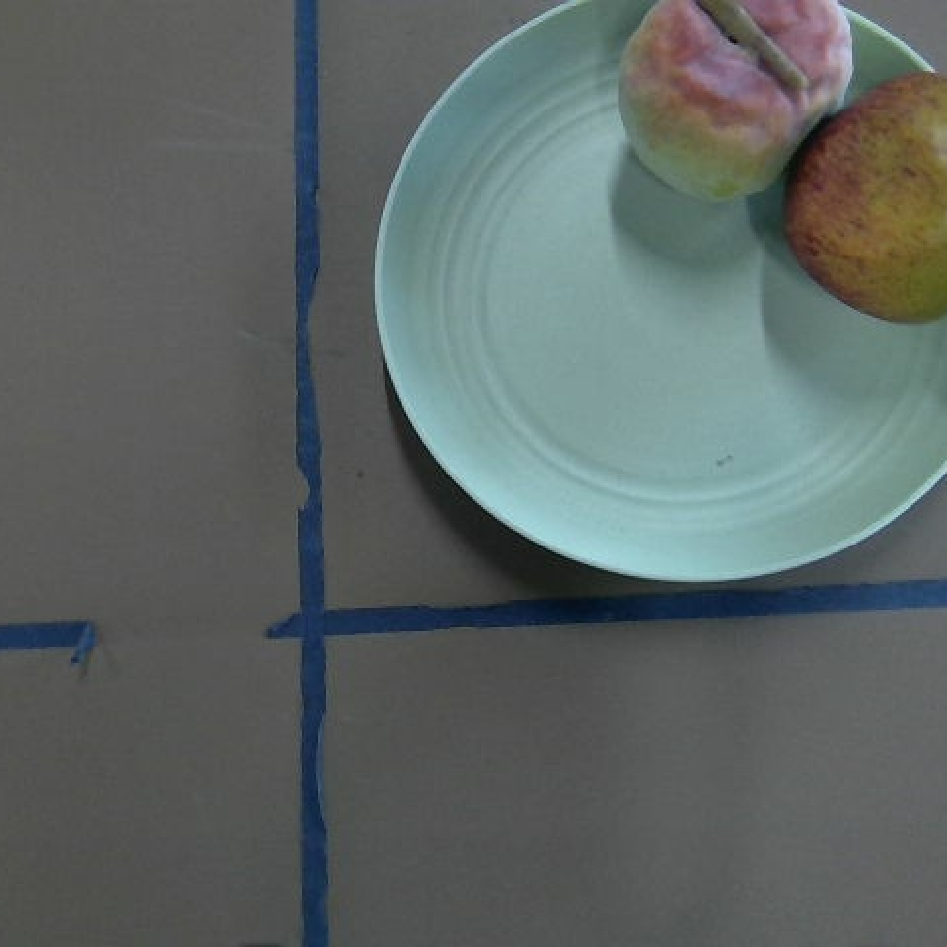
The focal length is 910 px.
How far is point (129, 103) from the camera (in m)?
0.40
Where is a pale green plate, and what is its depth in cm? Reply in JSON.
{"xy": [620, 364], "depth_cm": 35.1}
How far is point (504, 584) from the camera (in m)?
0.35
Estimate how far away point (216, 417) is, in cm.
37.4
